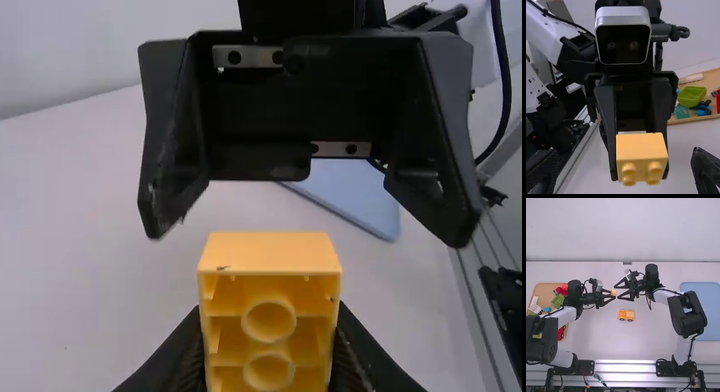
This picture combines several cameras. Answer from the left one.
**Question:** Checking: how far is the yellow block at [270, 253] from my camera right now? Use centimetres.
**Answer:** ~8.2 centimetres

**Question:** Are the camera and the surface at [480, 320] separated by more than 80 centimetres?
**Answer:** nope

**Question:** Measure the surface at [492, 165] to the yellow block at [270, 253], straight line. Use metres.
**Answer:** ~0.930 metres

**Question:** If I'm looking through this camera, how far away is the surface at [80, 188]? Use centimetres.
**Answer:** ~37.8 centimetres

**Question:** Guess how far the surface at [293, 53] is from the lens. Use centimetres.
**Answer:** ~12.8 centimetres

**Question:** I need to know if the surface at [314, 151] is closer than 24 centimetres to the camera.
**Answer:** yep

